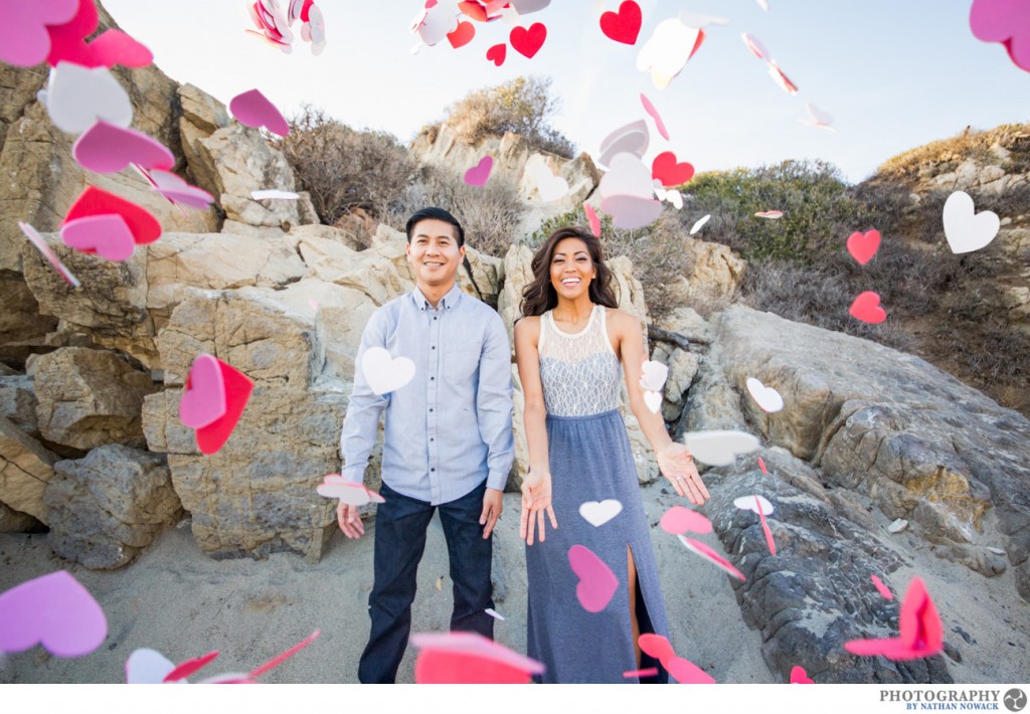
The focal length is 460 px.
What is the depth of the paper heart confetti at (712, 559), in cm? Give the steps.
Edges: (676, 536), (745, 578)
True size ≈ 32.6 cm
Apparent size = √((745 - 676)² + (578 - 536)²) = 81 px
Distance from the camera = focal length · true size / apparent size = 460 · 32.6 / 81 = 185.1 cm
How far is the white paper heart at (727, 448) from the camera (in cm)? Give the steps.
Edges: (686, 448), (760, 445)
True size ≈ 30.9 cm
Apparent size = √((760 - 686)² + (448 - 445)²) = 74 px
Distance from the camera = focal length · true size / apparent size = 460 · 30.9 / 74 = 192.1 cm
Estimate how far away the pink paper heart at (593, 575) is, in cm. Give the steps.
Edges: (581, 545), (596, 613)
True size ≈ 29.3 cm
Apparent size = √((596 - 581)² + (613 - 545)²) = 70 px
Distance from the camera = focal length · true size / apparent size = 460 · 29.3 / 70 = 192.5 cm
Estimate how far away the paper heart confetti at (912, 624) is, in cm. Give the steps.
Edges: (848, 652), (922, 580)
True size ≈ 33.0 cm
Apparent size = √((922 - 848)² + (652 - 580)²) = 103 px
Distance from the camera = focal length · true size / apparent size = 460 · 33.0 / 103 = 147.4 cm
